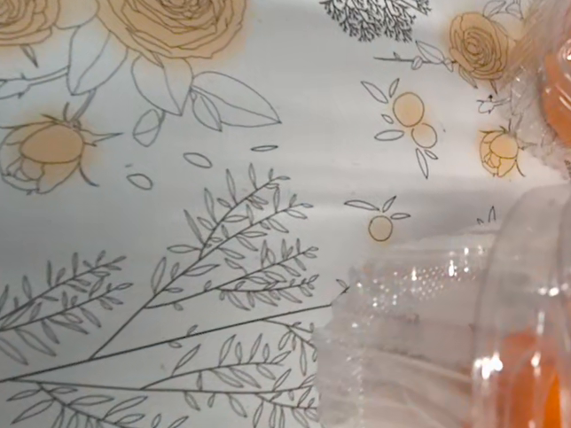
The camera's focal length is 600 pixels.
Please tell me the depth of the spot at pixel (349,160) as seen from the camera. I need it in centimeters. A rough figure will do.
around 20 cm

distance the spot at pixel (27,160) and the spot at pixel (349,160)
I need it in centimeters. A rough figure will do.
around 8 cm

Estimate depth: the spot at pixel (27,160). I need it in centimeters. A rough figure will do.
around 18 cm

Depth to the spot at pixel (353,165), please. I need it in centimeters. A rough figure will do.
around 20 cm

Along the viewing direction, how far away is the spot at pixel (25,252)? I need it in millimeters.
around 172 mm

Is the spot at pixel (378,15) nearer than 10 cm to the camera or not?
no

